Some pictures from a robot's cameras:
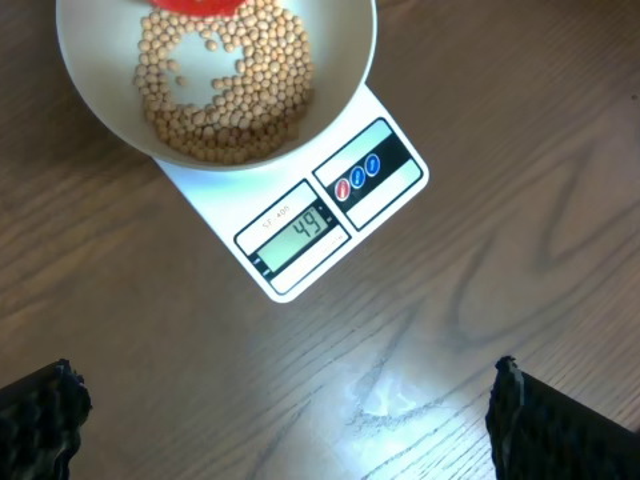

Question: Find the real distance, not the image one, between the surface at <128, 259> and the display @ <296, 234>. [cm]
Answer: 12.3 cm

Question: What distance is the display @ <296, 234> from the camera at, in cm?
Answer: 30.9 cm

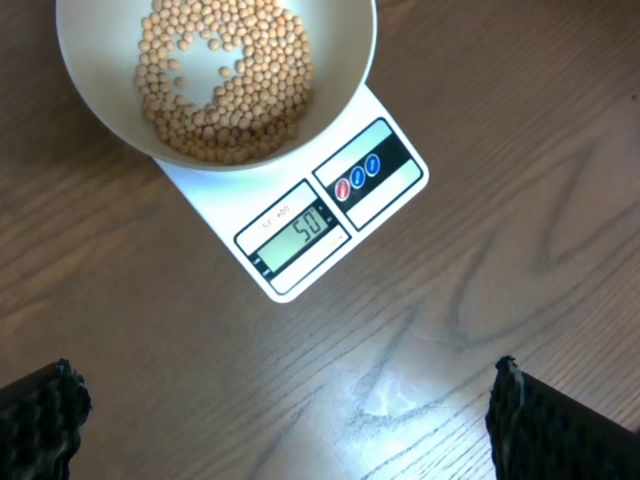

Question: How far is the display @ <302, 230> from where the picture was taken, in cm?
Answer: 31.0 cm

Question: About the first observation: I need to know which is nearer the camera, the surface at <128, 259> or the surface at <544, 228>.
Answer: the surface at <128, 259>

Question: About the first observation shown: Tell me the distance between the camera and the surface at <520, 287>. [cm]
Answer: 35.0 cm

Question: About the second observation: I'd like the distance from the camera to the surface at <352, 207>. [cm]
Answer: 31.8 cm

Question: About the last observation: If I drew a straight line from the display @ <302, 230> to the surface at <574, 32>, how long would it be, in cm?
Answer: 28.4 cm

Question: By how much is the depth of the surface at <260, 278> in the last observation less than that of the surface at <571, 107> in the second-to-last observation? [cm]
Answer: 6.2 cm

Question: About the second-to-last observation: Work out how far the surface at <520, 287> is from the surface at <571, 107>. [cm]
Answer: 15.5 cm

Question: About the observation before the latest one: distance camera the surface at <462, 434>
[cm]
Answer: 33.6 cm

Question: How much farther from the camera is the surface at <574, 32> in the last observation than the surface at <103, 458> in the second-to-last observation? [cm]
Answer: 7.5 cm

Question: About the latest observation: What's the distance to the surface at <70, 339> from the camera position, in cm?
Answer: 29.6 cm

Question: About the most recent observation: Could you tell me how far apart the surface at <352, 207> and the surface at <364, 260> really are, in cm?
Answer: 4.3 cm

